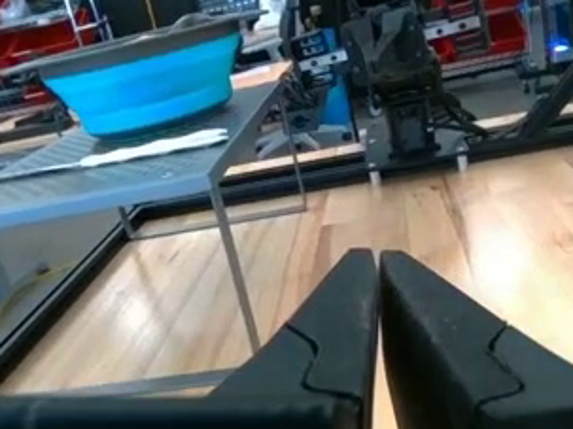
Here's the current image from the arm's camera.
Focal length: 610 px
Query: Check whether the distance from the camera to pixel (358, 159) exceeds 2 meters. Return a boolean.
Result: false
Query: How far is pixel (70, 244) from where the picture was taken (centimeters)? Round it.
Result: 330
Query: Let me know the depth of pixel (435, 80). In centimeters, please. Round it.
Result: 71
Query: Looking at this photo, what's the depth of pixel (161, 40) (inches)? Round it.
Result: 19
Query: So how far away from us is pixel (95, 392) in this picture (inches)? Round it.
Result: 18
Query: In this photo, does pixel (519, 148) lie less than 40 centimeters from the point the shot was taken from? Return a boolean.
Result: false
